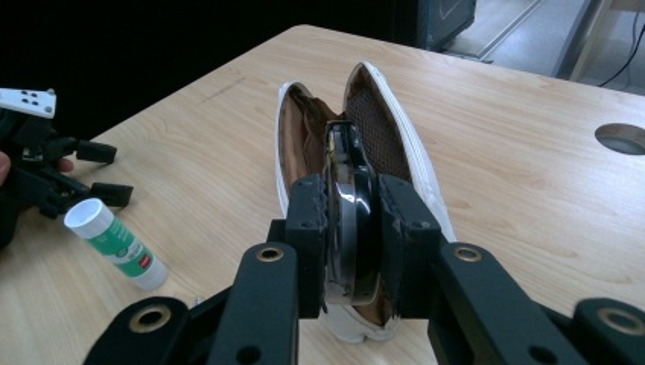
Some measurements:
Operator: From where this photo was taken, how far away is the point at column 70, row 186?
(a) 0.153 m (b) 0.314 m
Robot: b
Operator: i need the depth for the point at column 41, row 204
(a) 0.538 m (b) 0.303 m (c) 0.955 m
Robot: b
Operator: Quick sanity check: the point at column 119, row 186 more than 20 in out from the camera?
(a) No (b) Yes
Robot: a
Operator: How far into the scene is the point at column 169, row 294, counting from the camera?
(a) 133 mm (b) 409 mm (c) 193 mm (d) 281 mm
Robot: d
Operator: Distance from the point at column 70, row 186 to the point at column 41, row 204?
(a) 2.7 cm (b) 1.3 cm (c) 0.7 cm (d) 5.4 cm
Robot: a
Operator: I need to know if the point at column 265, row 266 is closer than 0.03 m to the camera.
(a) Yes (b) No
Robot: b
